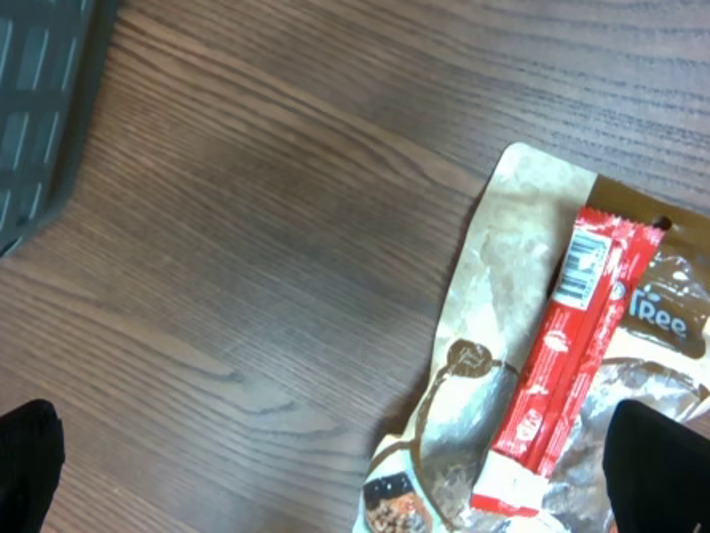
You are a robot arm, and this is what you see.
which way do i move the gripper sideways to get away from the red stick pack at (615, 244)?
left
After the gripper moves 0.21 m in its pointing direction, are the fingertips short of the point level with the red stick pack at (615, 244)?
No
